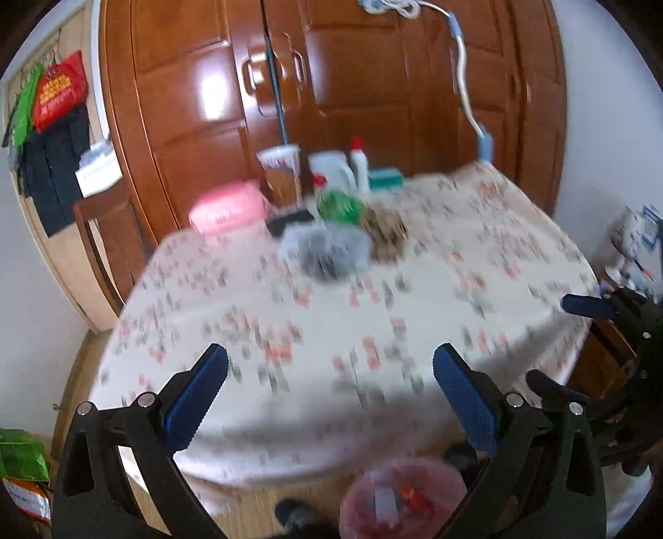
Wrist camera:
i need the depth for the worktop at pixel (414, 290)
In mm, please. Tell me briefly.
The worktop at pixel (414, 290) sits 293 mm from the camera.
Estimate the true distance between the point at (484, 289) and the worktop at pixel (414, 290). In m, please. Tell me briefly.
The distance of the point at (484, 289) from the worktop at pixel (414, 290) is about 0.094 m.
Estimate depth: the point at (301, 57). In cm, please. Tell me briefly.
Seen from the camera, the point at (301, 57) lies at a depth of 38.9 cm.
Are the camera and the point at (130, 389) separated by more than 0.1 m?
Yes.
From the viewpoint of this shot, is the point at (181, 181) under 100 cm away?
Yes.
